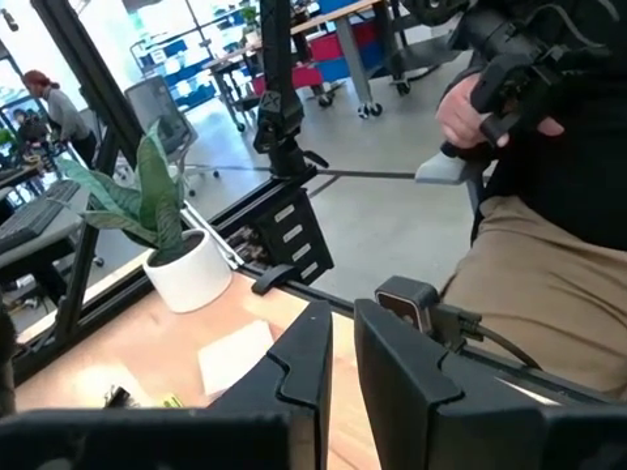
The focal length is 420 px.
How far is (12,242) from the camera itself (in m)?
0.908

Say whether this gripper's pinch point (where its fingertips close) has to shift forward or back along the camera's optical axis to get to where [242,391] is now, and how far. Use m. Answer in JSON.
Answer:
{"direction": "back", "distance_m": 0.048}

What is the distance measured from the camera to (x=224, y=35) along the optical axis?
505.4 cm

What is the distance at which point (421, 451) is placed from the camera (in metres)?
0.064

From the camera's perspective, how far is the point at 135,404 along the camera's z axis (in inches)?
16.80

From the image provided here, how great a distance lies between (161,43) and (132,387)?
513.9 centimetres

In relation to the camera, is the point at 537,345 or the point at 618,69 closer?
the point at 618,69

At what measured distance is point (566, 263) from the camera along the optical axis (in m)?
0.613

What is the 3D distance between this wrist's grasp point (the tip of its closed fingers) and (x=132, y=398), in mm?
410

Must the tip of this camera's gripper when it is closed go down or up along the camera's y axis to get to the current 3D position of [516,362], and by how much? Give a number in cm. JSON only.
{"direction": "down", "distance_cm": 7.4}

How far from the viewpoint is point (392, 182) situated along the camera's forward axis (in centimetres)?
269.6

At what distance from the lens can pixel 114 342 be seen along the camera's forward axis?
21.68 inches

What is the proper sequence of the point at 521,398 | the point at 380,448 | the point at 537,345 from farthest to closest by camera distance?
the point at 537,345 → the point at 380,448 → the point at 521,398

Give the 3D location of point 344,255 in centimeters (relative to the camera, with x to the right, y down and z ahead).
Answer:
(15.2, 10.3, 215.1)

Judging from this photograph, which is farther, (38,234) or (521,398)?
(38,234)

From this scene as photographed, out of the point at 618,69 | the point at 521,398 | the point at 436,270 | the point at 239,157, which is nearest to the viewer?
the point at 521,398

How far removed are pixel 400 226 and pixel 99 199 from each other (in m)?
1.824

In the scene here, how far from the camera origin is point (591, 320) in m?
0.579

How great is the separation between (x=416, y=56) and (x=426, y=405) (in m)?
4.254

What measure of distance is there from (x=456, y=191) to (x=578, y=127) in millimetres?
1799

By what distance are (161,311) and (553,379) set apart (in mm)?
469

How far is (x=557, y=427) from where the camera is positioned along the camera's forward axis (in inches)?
1.37

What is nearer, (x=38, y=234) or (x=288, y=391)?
(x=288, y=391)

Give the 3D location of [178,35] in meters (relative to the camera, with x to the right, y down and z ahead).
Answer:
(-1.559, -2.291, 4.816)

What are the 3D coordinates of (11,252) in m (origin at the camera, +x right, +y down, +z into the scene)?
(-0.658, 0.038, 0.889)

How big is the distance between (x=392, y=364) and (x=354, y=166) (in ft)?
10.276

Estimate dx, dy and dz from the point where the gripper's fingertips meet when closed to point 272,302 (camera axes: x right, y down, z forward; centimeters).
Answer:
(-5.6, 6.0, 39.2)
